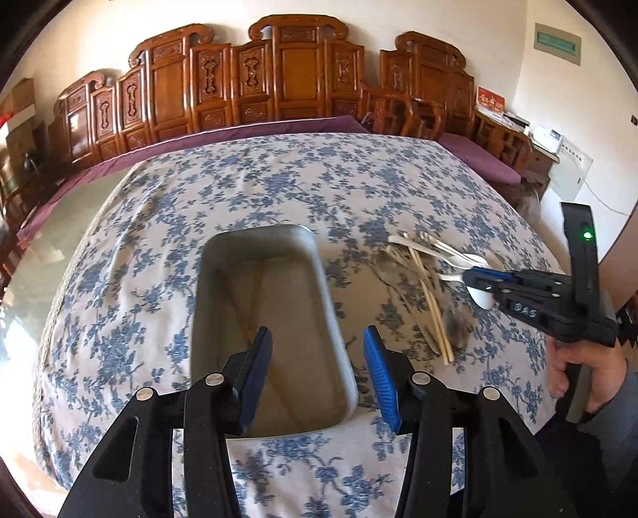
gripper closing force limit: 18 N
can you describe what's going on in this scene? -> a table with a patterned cloth holds a shallow empty container and a bunch of utensils, with black gripper jaws reaching in from the bottom. on the right a hand holds another black gripper device over the table. carved wooden seating lines the wall in the background.
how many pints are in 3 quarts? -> there are 6 pints in 3 quarts.
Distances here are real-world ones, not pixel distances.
The point at [151, 175] from the point at [199, 90], distance? -> The distance is about 844mm.
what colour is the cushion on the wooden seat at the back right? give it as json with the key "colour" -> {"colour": "purple"}
What distance separates the grey rectangular tray located at [259, 232] from the camera? -> Roughly 269mm.
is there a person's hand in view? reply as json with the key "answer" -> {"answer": "yes"}
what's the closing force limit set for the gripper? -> 18 N
Compute the norm of the vector from the point at [432, 234] to the grey rectangular tray located at [259, 232]. -> Roughly 263mm.
